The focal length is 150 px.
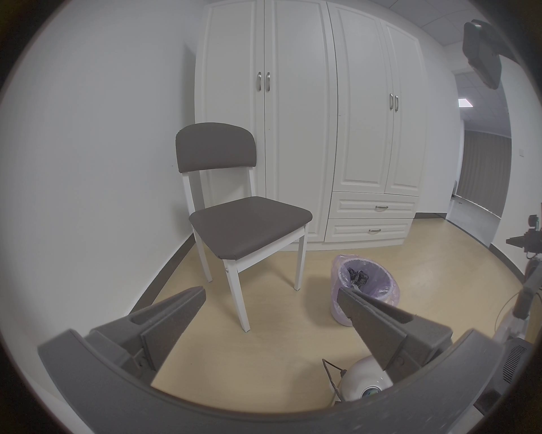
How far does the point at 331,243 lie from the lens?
100.3 centimetres

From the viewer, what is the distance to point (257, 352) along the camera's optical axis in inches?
17.06

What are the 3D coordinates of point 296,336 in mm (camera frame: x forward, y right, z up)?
(493, 106, -485)

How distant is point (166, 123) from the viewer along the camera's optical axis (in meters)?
0.690

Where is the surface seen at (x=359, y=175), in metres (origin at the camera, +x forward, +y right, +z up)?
(0.791, 0.544, 0.257)

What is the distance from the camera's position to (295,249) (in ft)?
3.383

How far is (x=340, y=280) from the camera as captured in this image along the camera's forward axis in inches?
18.73

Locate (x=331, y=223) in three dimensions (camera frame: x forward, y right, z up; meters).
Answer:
(0.930, 0.404, -0.041)

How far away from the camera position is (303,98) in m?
0.629

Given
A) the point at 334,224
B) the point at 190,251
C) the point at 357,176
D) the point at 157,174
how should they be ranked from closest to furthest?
the point at 157,174, the point at 357,176, the point at 334,224, the point at 190,251

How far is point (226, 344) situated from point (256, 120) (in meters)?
1.047

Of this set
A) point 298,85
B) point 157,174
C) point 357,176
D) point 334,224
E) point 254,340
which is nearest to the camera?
point 254,340

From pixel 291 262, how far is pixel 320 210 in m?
0.383

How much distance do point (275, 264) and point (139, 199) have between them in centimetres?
85.2

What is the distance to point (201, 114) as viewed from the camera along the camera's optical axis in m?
0.663

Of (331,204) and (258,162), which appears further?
(331,204)

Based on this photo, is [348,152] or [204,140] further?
[348,152]

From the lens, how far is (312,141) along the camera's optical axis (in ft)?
2.381

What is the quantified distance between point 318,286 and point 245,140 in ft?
2.798

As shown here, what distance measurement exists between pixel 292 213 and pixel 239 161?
36.3 centimetres

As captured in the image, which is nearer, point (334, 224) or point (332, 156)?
point (332, 156)

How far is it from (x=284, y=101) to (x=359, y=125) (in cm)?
44.0

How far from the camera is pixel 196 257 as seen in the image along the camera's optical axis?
3.143 feet
